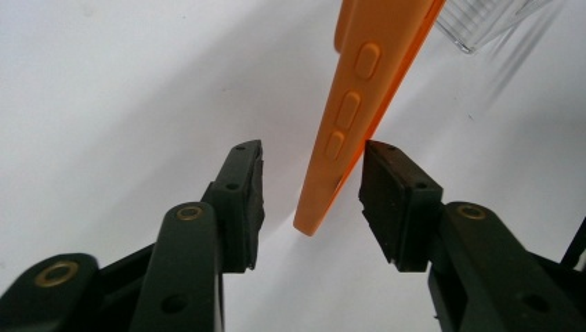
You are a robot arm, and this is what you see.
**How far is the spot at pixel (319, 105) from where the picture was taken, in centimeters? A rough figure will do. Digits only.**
21

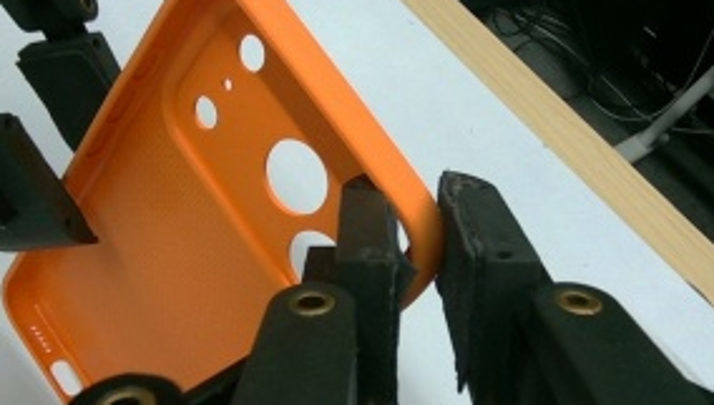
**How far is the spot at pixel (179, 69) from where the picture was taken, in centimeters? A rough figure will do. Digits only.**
11

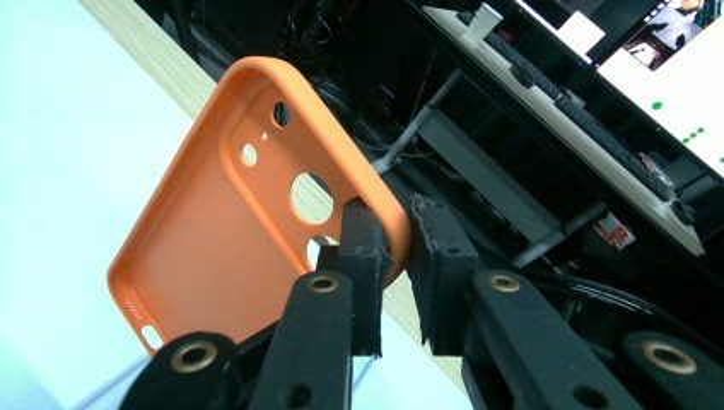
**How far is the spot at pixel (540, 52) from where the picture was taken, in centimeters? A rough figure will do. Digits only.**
148

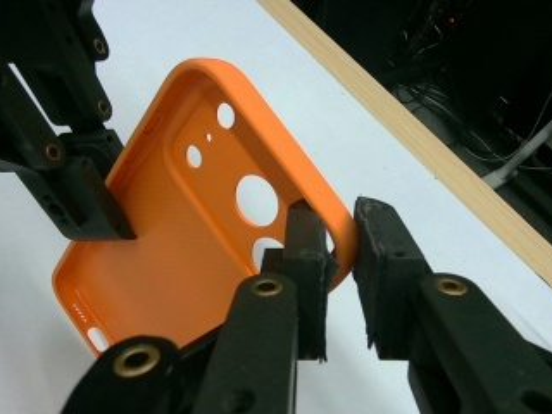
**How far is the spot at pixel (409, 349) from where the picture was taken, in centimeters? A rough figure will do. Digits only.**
7

